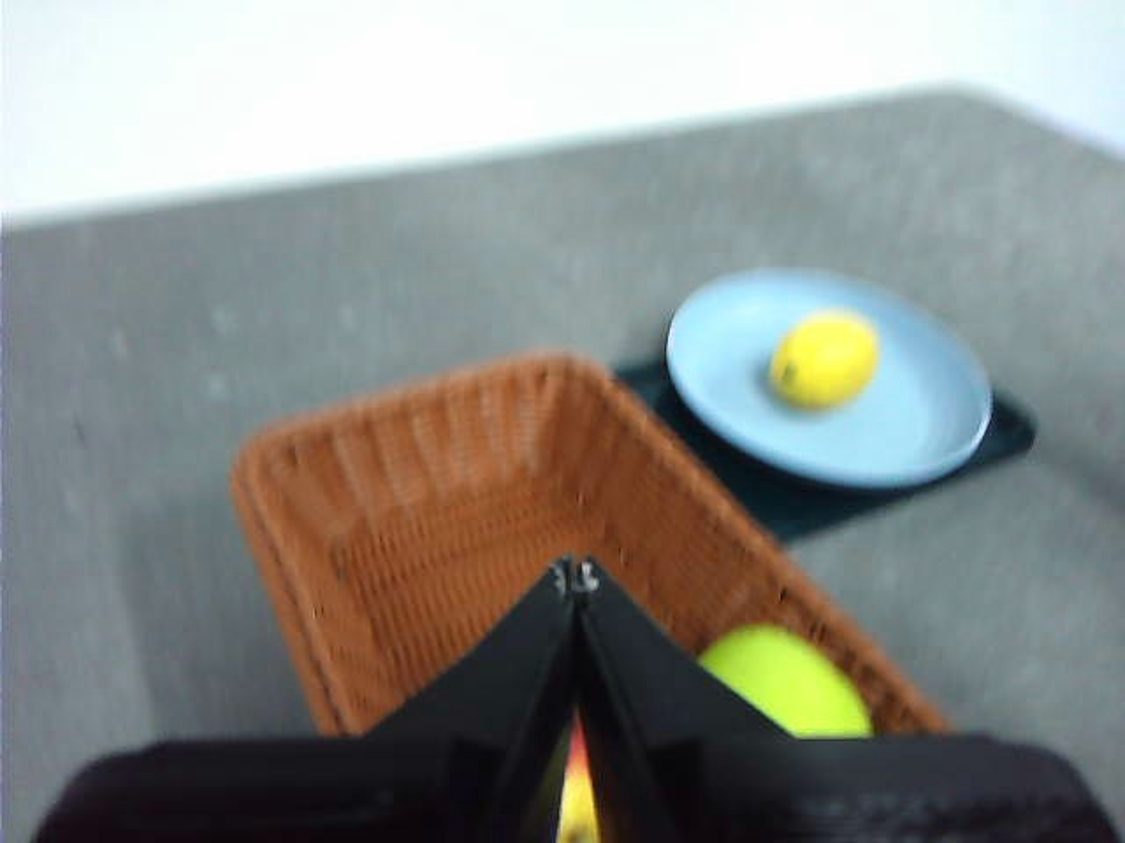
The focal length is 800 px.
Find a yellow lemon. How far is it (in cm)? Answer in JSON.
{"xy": [827, 359], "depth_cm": 48.0}
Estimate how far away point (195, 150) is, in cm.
67.1
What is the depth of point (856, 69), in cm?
99.9
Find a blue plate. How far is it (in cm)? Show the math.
Position in the image: (916, 422)
Edge pixels: (672, 326), (982, 430)
Apparent size = √((982 − 672)² + (430 − 326)²) = 327 px
Physical size ≈ 19.8 cm
Depth = focal length × physical size ÷ apparent size = 800 × 19.8 ÷ 327 = 48.4 cm
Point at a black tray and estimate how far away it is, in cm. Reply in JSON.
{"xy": [791, 504], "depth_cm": 44.9}
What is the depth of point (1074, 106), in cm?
107.2
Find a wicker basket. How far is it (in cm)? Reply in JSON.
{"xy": [405, 510], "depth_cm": 41.7}
